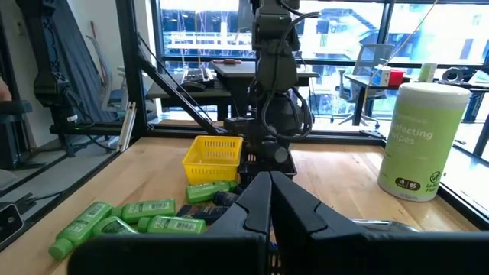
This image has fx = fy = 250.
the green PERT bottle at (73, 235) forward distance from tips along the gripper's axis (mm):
171
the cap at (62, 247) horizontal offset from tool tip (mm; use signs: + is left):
+257
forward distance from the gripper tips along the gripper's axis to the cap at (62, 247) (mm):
153
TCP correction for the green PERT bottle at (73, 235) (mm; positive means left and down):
(+253, +189)
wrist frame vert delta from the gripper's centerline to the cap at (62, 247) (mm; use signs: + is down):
+193
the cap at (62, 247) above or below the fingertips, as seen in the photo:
below
